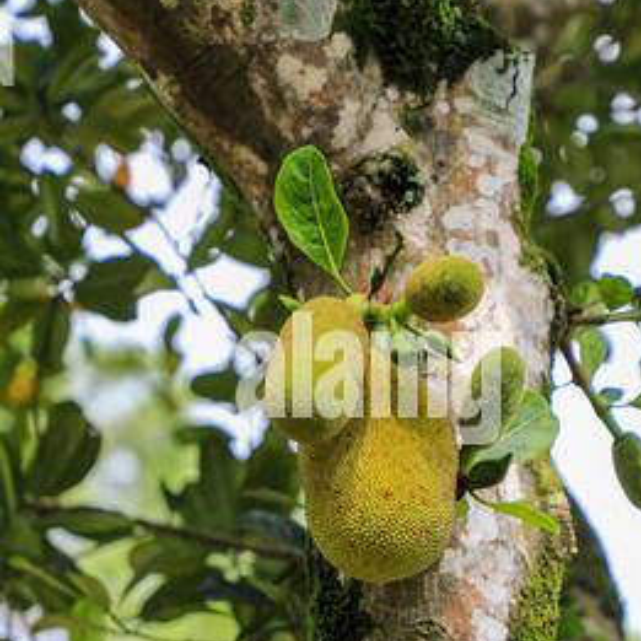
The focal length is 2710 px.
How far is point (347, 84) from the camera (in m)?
2.874
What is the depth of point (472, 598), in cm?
261.1
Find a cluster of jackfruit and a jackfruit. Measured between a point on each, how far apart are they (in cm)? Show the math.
Cluster of jackfruit: at (362, 448), depth ≈ 245.9 cm
Jackfruit: at (384, 494), depth ≈ 242.7 cm
Gap across the image ≈ 4.6 cm
Depth gap = 245.9 − 242.7 = 3.2 cm
Straight-line distance = √(gap across the image² + depth gap²) = √(4.6² + 3.2²) = 5.6 cm
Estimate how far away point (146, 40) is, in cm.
288.9
